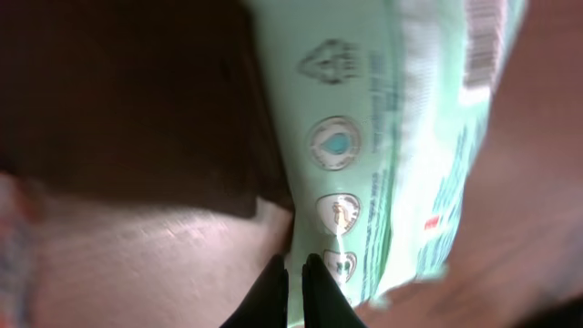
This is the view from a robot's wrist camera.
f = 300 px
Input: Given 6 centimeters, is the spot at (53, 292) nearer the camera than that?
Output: No.
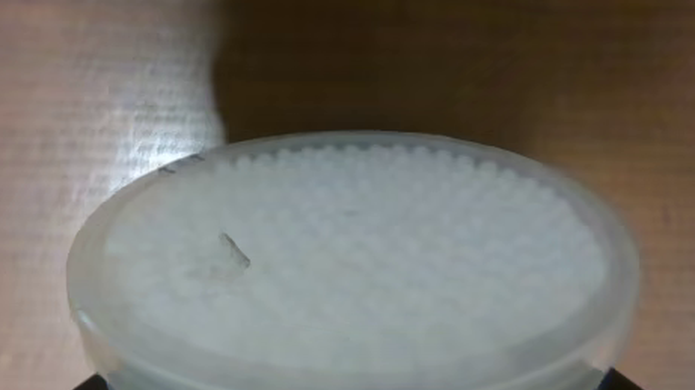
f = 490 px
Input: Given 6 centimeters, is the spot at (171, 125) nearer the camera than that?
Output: No.
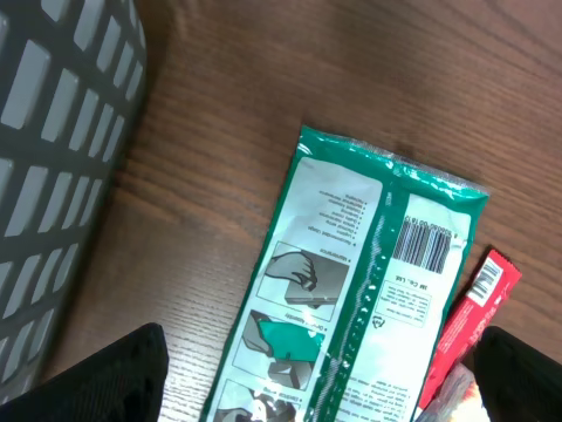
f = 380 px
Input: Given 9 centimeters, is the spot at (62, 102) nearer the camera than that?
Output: No.
